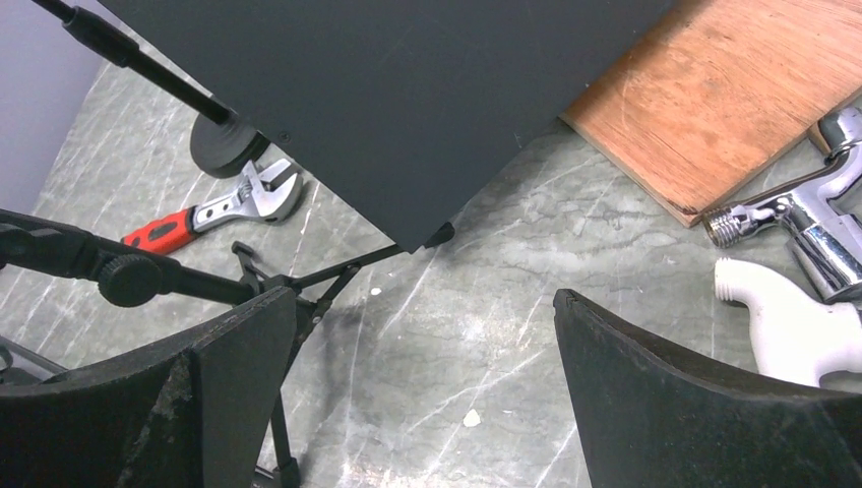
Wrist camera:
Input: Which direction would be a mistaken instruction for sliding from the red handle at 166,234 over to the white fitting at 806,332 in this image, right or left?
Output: left
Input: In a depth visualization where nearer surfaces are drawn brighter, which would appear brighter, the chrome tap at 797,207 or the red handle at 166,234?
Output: the chrome tap
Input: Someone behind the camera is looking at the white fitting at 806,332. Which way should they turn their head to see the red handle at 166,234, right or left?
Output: left
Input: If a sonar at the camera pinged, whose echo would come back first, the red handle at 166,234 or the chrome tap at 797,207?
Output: the chrome tap
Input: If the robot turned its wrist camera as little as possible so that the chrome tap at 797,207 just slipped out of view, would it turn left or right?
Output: left
